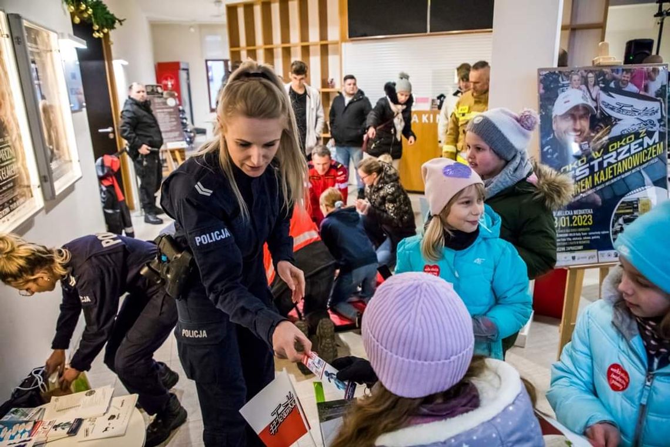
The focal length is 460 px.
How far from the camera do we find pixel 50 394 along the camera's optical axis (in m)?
2.09

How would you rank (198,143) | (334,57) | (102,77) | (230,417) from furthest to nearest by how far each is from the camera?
(198,143) > (334,57) > (102,77) > (230,417)

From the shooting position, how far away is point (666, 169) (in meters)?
2.45

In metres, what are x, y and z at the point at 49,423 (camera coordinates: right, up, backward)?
(-1.12, -0.78, -1.81)

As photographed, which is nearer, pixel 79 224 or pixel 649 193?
pixel 649 193

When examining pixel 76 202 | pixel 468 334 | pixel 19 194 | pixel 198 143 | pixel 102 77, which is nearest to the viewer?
pixel 468 334

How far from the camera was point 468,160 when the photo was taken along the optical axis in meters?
1.91

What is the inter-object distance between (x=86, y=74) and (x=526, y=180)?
568cm

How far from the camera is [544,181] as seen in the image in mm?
1818

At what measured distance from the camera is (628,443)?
1.15 m

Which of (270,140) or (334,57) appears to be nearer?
(270,140)

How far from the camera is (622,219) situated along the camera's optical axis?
2496 millimetres

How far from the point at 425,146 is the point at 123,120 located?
12.9ft

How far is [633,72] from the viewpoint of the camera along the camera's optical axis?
2.44m

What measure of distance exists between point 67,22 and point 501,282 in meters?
3.73

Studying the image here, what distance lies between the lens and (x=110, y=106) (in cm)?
594

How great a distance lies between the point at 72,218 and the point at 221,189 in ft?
7.57

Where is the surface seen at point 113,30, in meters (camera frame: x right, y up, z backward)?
(-2.96, 2.57, -6.20)

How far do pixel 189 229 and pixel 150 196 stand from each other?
4.90 metres

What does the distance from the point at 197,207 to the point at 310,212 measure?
2407 mm

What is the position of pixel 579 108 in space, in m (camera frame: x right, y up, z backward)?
(1.29, 0.61, -2.46)

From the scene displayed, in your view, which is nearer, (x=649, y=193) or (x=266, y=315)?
(x=266, y=315)

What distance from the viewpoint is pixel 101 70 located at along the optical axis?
5758 millimetres
